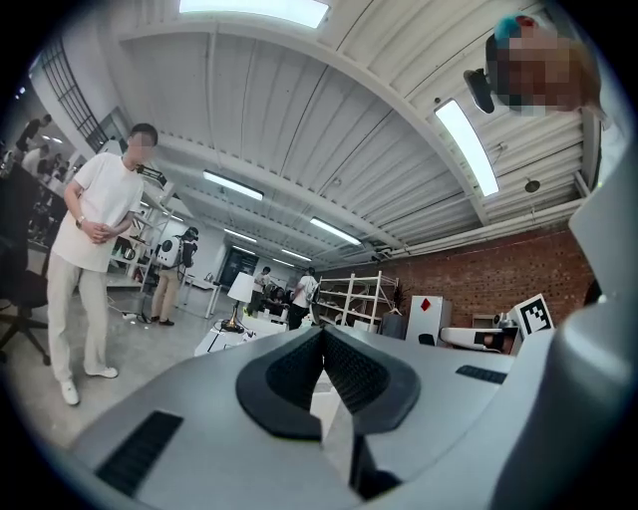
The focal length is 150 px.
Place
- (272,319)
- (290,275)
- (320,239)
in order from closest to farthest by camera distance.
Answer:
(272,319) < (320,239) < (290,275)

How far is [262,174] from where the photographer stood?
7.396 feet

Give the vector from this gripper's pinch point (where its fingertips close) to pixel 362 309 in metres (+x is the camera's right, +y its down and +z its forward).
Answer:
(1.132, 1.485, 3.782)

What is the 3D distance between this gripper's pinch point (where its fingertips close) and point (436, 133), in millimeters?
1770

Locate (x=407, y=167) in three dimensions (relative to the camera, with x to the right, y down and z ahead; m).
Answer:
(1.123, -1.110, 1.643)

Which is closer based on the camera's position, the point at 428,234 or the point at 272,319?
the point at 428,234

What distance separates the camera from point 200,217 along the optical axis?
14.980ft

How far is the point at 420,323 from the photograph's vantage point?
6.425ft

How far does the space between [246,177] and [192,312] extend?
10.317 ft

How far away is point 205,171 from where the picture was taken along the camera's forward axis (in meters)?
2.03

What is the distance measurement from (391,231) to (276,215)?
113.26 inches

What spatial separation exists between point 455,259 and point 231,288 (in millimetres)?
3390

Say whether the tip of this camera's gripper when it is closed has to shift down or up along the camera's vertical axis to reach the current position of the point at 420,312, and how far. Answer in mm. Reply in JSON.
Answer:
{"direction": "down", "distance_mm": 879}

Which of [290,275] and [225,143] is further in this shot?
[290,275]

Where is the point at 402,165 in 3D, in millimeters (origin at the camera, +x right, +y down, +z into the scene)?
(1049, -1127, 1640)

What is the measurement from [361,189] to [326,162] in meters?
0.71

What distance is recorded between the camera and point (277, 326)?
1.16 meters

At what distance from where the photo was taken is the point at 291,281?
598.1 centimetres

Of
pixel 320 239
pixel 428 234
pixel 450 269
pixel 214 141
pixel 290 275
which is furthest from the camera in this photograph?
pixel 290 275

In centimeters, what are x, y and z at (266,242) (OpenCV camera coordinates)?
(-198.1, -39.1, 534.1)

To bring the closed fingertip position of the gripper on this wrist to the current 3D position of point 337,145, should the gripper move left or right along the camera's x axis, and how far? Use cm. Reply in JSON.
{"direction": "right", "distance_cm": 20.1}

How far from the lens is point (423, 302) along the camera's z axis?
2.04 meters

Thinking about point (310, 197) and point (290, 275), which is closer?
point (310, 197)

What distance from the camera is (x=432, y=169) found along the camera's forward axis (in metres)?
1.52

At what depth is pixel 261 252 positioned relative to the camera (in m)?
5.41

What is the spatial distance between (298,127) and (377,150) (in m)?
0.99

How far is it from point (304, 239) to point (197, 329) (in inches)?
137.55
